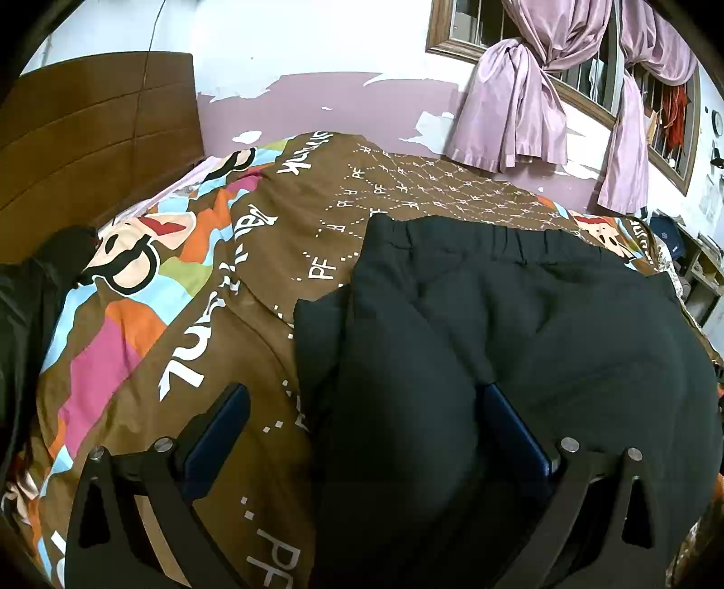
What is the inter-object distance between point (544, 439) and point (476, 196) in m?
0.710

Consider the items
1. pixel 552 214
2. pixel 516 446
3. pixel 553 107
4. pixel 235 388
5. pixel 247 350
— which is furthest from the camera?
pixel 553 107

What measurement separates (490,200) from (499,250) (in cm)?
54.2

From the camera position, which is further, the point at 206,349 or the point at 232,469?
the point at 206,349

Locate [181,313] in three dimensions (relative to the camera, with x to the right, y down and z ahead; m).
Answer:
(-0.214, 0.010, 0.276)

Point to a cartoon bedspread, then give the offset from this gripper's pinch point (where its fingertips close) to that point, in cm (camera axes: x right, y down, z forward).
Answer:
[217, 290], offset (-15.8, -5.1, 14.1)

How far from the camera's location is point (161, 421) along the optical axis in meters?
0.149

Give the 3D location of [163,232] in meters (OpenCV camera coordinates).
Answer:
(-0.348, -0.126, 0.378)

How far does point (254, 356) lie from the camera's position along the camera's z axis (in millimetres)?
194

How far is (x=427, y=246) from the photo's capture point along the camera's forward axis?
7.36 inches

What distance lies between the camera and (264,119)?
807 millimetres

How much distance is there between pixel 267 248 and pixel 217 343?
0.453ft

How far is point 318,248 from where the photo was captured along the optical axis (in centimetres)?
30.1

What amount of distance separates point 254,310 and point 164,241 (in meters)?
0.288

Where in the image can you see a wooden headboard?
[91,136]

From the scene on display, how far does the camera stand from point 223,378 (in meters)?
0.182

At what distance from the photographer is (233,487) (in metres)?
0.112

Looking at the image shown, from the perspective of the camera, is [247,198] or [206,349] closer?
[206,349]

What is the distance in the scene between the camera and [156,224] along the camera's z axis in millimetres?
391
